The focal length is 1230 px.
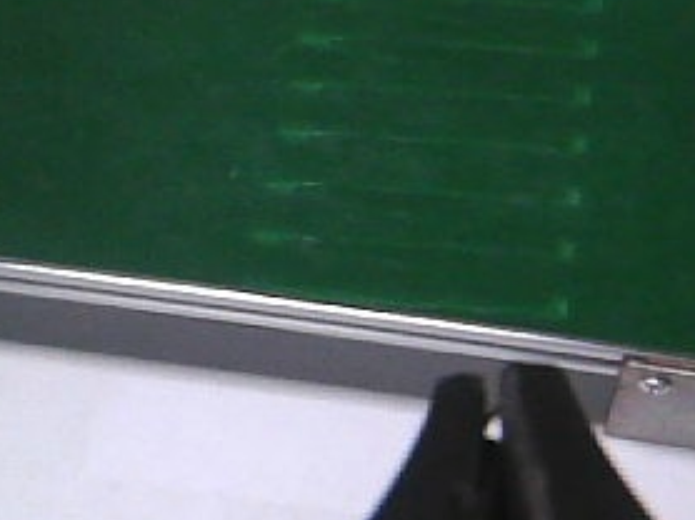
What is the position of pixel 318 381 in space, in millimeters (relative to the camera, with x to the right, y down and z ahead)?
(-8, 35, 367)

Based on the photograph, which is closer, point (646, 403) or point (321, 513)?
point (646, 403)

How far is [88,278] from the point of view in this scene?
0.315 metres

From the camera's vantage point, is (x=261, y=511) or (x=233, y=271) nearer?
(x=233, y=271)

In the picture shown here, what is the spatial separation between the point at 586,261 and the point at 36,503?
17.1 centimetres

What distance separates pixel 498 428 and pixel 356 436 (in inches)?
10.31

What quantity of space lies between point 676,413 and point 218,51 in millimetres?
154

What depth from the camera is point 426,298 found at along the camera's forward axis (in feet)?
0.991

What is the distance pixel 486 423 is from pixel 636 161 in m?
0.219

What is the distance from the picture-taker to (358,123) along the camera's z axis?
0.321 m

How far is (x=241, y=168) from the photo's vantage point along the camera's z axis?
32.0 cm

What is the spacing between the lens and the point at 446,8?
1.084ft

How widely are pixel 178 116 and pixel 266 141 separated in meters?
0.024

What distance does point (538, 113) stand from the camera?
0.316 meters

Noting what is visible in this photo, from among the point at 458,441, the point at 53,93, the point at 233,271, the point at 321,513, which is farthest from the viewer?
the point at 321,513

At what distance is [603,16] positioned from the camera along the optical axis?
32.5 centimetres

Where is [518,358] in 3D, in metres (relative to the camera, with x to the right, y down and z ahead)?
(0.042, 0.024, 0.303)

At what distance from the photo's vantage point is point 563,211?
0.306 m

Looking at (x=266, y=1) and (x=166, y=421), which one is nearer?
(x=266, y=1)

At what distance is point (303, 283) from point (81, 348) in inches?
3.84

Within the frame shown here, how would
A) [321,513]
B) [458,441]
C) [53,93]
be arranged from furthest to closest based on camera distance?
[321,513] > [53,93] > [458,441]

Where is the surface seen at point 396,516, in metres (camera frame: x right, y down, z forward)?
(0.004, 0.018, 0.089)

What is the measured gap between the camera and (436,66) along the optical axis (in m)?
0.324
